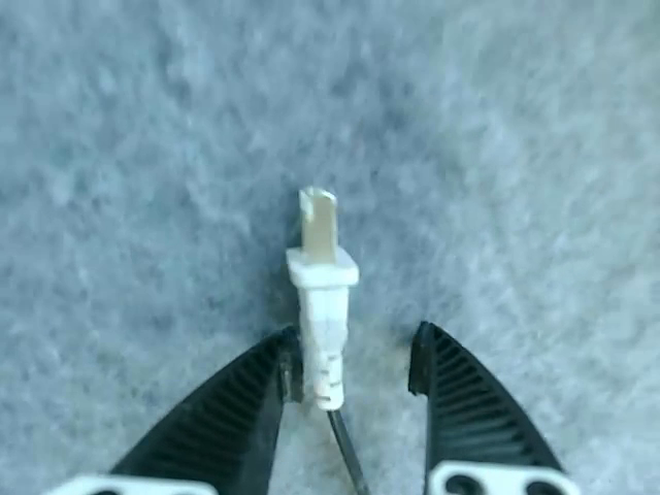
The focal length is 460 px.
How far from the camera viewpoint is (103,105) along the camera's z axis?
0.108 metres

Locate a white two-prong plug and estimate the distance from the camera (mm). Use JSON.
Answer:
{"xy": [325, 299], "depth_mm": 109}

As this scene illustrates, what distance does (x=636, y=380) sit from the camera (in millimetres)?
144

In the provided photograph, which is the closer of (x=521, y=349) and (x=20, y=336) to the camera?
(x=20, y=336)

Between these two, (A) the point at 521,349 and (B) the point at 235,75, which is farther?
(A) the point at 521,349

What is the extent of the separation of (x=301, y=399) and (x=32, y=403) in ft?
0.220

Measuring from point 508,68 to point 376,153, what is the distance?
41 millimetres

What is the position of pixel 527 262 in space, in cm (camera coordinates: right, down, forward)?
(5.2, 0.4, 13.2)

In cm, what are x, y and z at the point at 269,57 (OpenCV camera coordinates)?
(-1.8, -4.6, 11.3)

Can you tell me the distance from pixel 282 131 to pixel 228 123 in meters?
0.013

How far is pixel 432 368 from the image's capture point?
0.104 metres

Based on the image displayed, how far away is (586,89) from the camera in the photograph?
127 millimetres

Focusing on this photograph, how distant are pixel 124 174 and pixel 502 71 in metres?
0.099

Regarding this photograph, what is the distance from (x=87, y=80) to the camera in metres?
0.107

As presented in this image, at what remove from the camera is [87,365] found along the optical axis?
0.117m

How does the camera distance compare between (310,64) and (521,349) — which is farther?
(521,349)

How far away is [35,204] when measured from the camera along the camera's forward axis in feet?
0.358

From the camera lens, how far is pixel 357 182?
0.396ft
